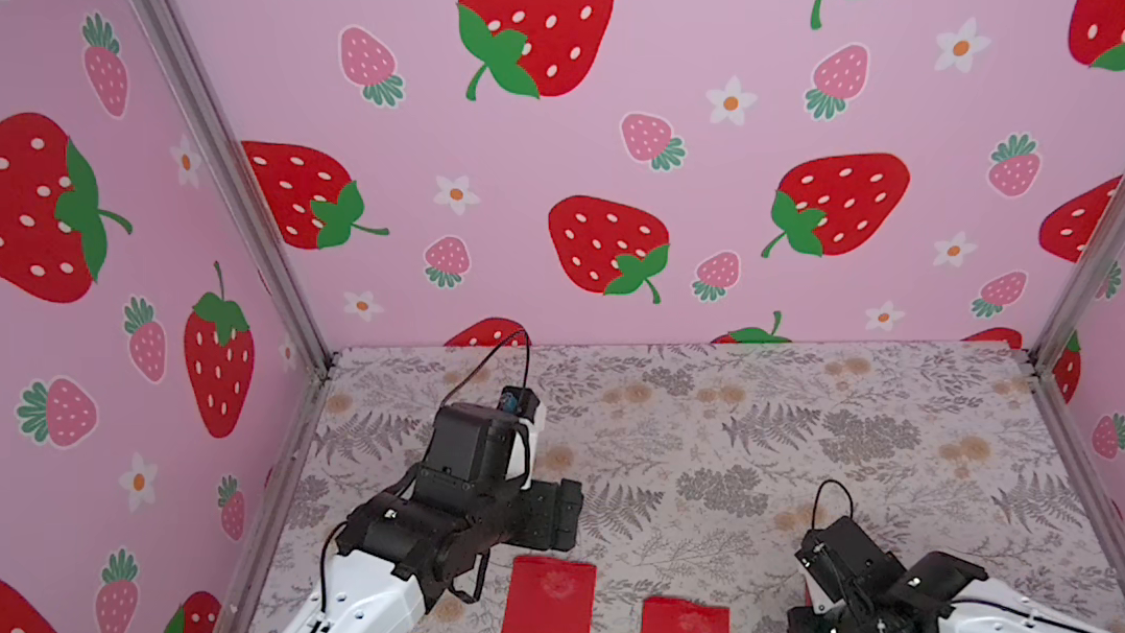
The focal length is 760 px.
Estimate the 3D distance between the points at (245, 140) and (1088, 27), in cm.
104.6
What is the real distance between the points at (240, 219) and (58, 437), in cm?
42.4
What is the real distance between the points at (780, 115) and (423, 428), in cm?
66.8
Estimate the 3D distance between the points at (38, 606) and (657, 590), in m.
0.640
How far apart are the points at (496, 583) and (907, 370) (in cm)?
72.5
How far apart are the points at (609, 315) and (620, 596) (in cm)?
46.8
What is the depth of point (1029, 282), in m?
1.170
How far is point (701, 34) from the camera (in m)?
0.897
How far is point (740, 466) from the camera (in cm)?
110.2
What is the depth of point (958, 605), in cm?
58.7
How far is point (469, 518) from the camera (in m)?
0.595
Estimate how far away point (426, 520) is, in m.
0.551
